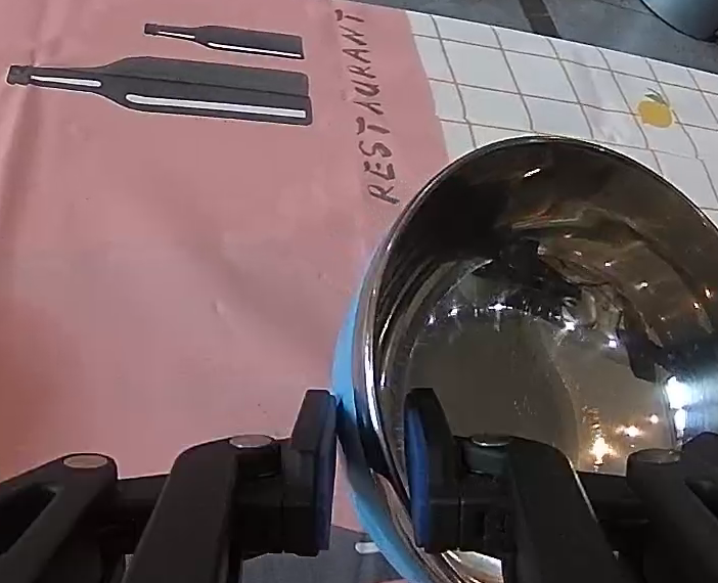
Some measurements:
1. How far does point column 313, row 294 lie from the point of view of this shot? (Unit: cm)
36.2
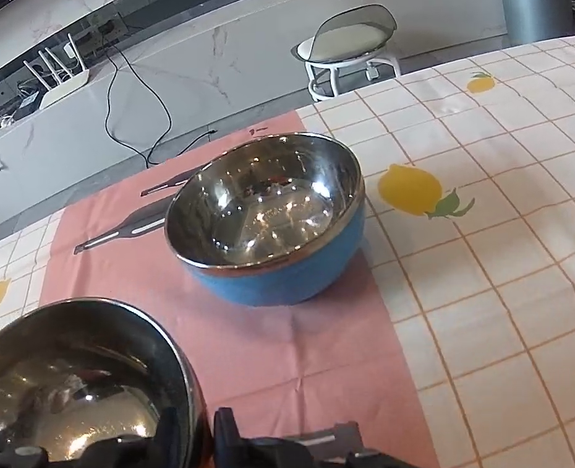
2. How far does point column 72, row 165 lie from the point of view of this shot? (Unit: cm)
145.7
